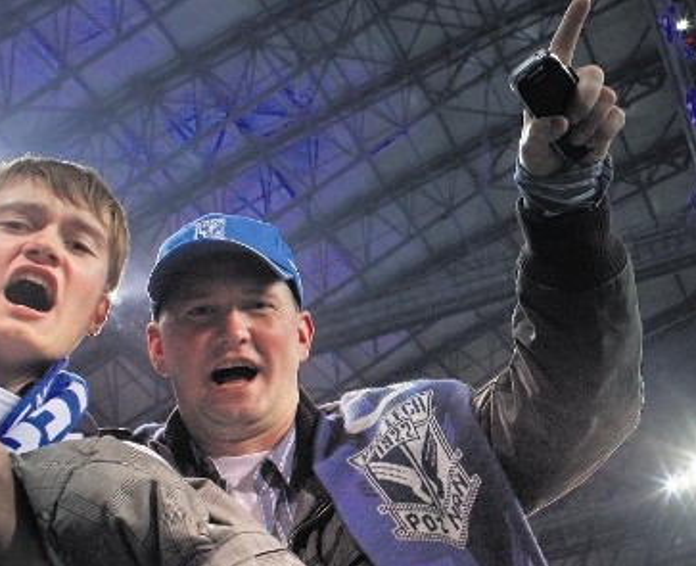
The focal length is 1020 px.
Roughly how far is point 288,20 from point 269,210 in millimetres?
3075

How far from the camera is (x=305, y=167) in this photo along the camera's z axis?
15703 millimetres

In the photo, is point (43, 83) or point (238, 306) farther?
point (43, 83)

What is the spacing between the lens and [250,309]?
1.93m

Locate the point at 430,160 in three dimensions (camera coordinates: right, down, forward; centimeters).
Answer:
(134, -201, 1697)

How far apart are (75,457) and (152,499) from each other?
0.51ft

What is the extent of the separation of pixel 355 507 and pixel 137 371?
1602 centimetres

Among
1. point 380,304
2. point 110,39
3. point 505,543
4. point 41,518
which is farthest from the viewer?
point 380,304

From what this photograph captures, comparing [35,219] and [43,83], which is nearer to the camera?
[35,219]

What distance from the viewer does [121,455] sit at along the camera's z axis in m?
1.30

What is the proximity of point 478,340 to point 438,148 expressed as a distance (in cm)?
500

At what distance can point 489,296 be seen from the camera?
15.4 m

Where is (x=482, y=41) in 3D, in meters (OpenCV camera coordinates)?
(1.96, -3.55, 15.29)

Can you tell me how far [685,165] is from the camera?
18868mm

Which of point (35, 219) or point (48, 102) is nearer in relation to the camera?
point (35, 219)

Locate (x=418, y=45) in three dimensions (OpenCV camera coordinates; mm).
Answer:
(1027, -3479, 15188)

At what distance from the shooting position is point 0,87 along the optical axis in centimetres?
1304

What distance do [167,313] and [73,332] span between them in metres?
0.25

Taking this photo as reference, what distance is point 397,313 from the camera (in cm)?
1545

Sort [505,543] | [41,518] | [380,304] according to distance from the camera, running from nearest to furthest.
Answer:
[41,518] < [505,543] < [380,304]

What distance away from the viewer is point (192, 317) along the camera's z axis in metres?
1.92

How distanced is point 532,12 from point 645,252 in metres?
4.03

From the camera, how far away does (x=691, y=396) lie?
21.6 m
